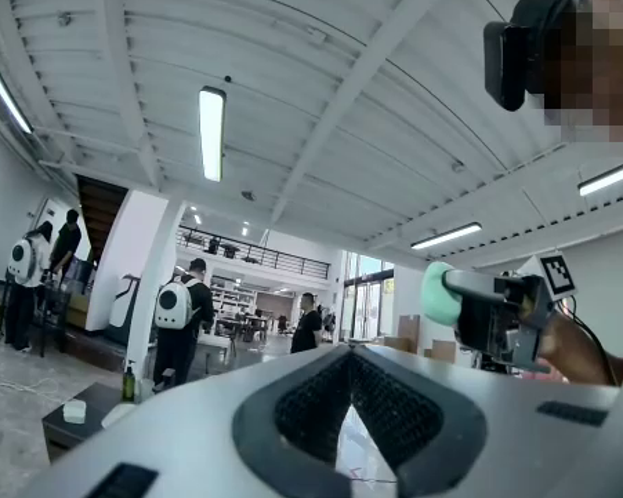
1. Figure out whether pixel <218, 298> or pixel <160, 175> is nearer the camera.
pixel <160, 175>
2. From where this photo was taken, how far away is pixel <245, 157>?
about 235 cm
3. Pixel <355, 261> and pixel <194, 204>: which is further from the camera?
pixel <355, 261>
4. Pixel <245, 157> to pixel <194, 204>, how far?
about 139 cm
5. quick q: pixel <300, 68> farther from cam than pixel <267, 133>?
no
